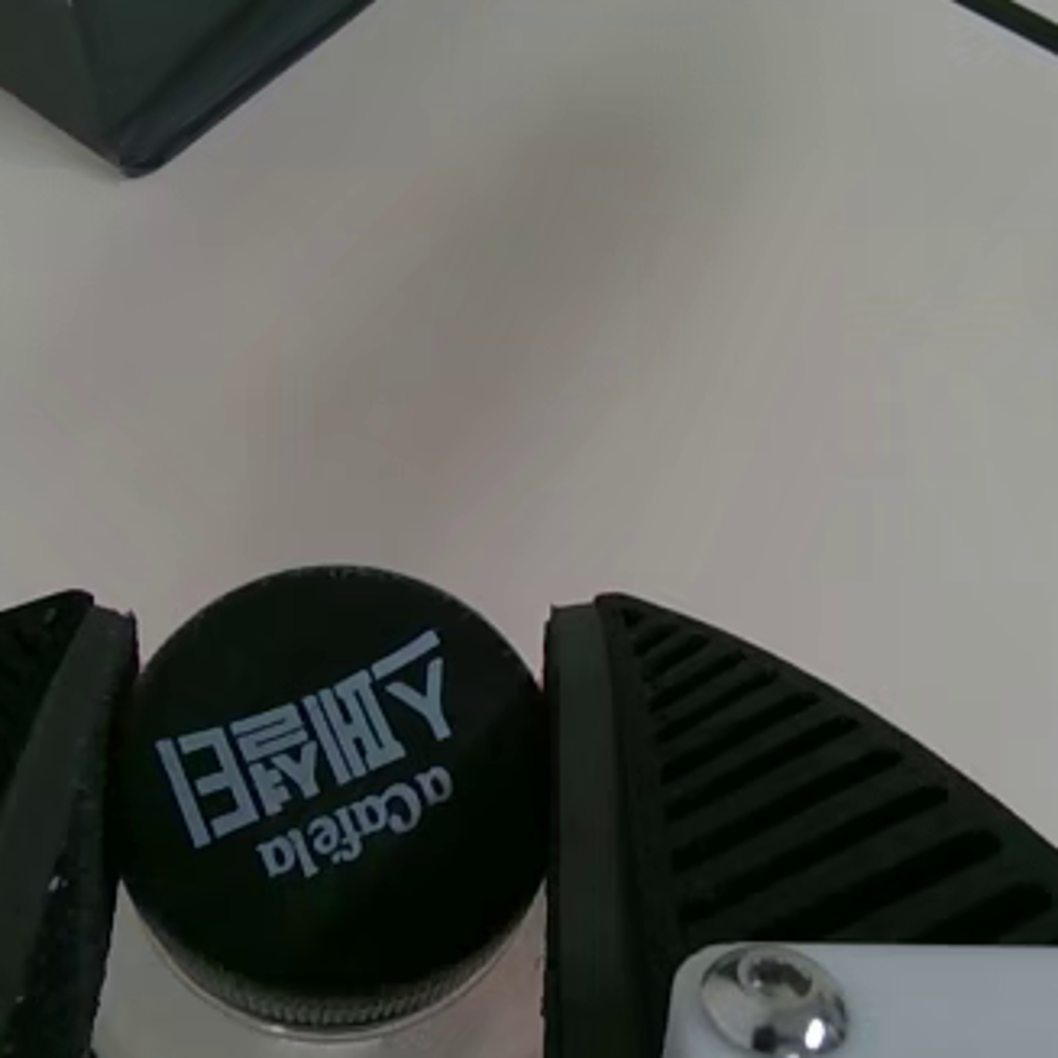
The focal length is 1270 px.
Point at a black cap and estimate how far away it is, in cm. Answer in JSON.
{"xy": [334, 749], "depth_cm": 10.9}
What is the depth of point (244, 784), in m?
0.107
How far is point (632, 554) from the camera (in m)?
0.369
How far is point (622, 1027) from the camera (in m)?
0.076
